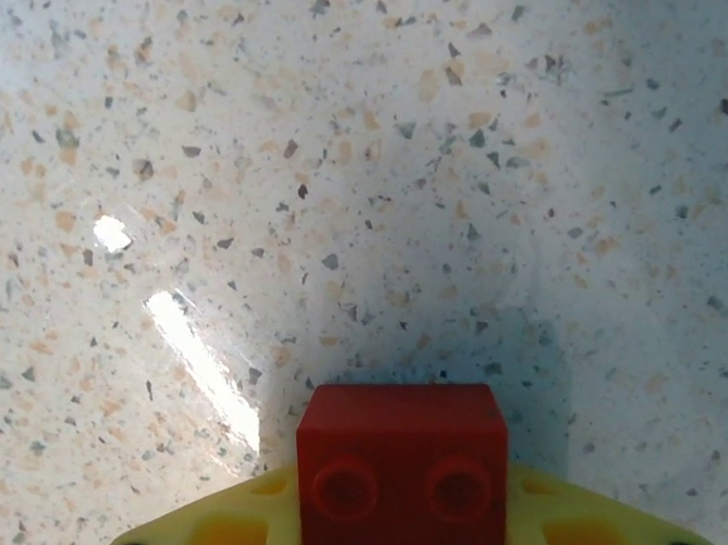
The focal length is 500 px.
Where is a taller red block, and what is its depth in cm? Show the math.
Position in the image: (402, 465)
Edge pixels: (300, 494), (504, 494)
Apparent span = 504 − 300 = 204 px
Physical span ≈ 2.9 cm
Depth = focal length × physical span / apparent span = 500 × 2.9 / 204 = 7.1 cm
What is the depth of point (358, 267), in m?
0.087
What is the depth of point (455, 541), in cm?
6.9
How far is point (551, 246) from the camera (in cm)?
8.4
